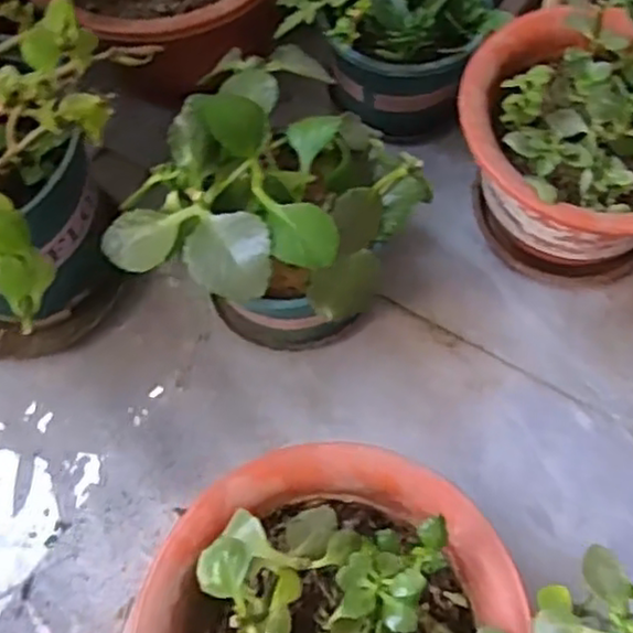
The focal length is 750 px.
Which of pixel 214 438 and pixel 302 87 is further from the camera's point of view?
pixel 302 87

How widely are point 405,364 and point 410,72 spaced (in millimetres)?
228

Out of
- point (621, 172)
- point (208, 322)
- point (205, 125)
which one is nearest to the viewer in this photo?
point (205, 125)

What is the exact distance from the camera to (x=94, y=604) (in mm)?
535

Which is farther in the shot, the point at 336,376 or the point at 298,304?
the point at 336,376

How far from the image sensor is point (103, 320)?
2.010 feet

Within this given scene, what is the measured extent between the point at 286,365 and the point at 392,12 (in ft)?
0.928

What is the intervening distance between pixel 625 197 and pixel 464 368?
0.579 feet

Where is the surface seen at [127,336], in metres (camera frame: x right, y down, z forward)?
(-0.151, 0.016, 0.613)

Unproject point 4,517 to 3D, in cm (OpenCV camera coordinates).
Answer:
(-22.3, 14.4, 56.1)

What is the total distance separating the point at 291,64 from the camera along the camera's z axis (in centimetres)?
53.0

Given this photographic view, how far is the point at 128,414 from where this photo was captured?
0.592 m

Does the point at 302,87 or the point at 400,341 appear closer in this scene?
the point at 400,341

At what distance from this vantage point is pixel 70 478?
569mm

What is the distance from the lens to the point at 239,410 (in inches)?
23.05

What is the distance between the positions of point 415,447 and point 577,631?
0.252 m

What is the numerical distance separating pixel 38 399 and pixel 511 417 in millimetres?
362

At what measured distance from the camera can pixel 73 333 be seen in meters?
0.608

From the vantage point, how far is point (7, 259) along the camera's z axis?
0.410 metres

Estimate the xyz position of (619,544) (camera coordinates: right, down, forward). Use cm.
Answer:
(21.3, 16.0, 52.8)

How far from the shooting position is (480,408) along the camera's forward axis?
0.579 metres

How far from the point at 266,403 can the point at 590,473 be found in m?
0.248

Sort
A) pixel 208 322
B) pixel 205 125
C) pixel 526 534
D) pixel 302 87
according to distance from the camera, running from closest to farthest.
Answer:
pixel 205 125 < pixel 526 534 < pixel 208 322 < pixel 302 87
